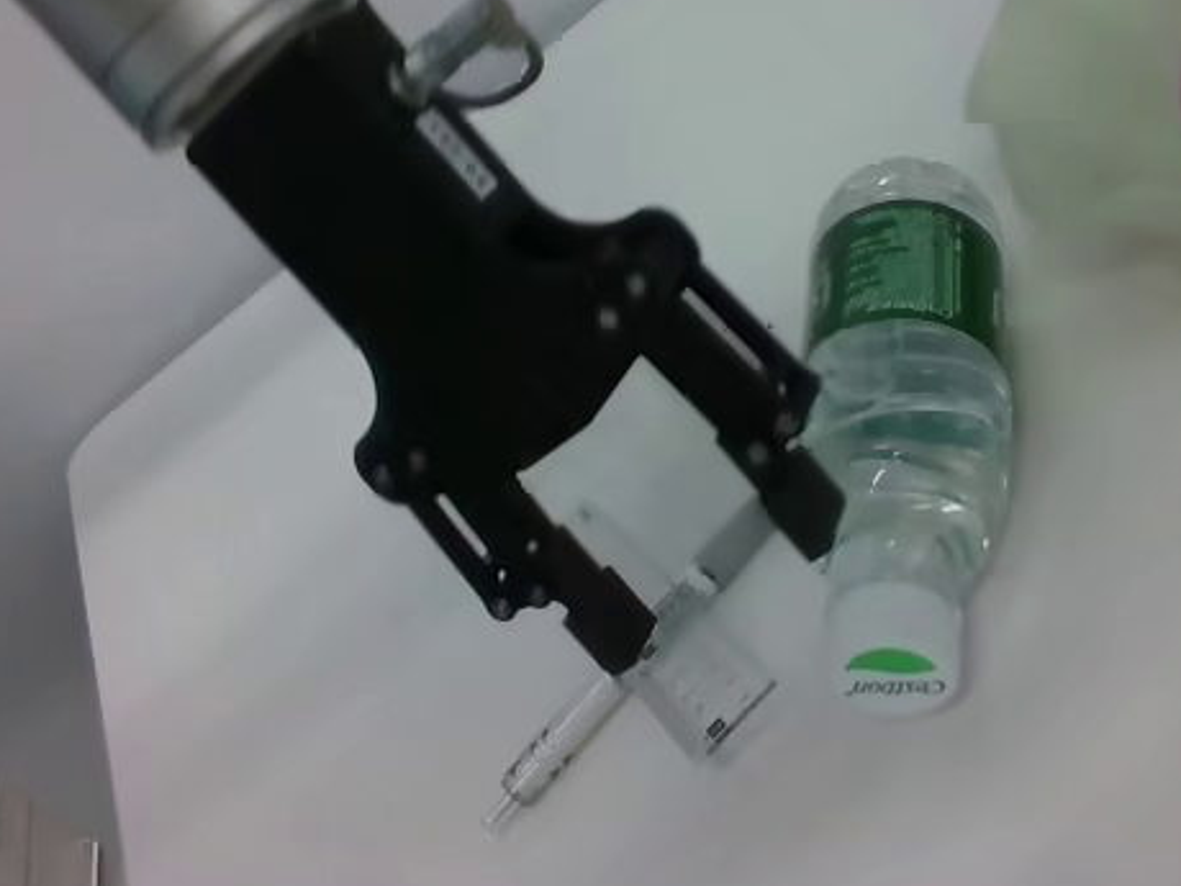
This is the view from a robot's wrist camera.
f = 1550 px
Operator: i wonder if the white cap at pixel 894,633 is wider than 4 cm
Robot: No
Operator: What depth does the camera see the bottle at pixel 910,417 at?
Robot: 39.8 cm or so.
